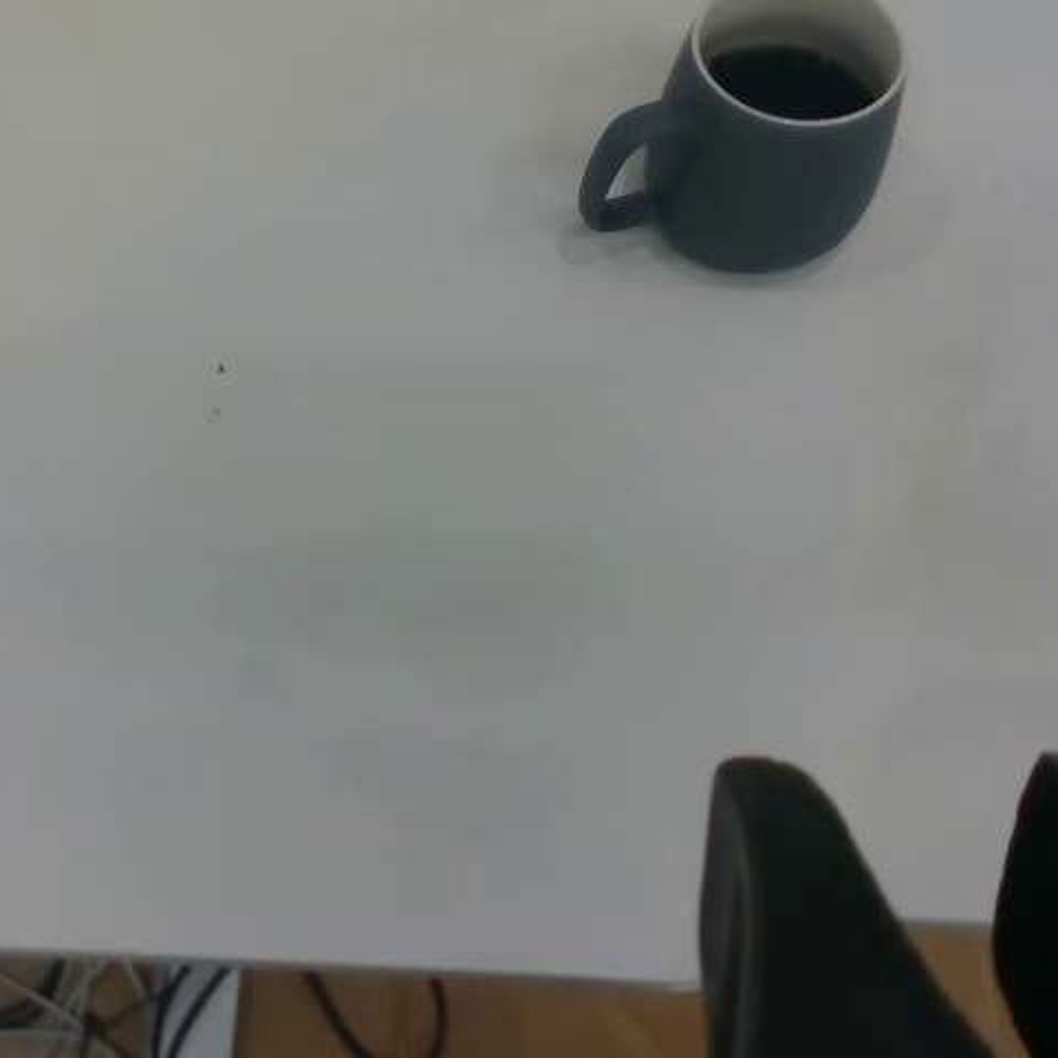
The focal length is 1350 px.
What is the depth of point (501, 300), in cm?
55.9
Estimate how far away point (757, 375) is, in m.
0.540
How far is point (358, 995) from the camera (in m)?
1.332
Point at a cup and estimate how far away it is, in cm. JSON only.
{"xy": [765, 144], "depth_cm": 49.8}
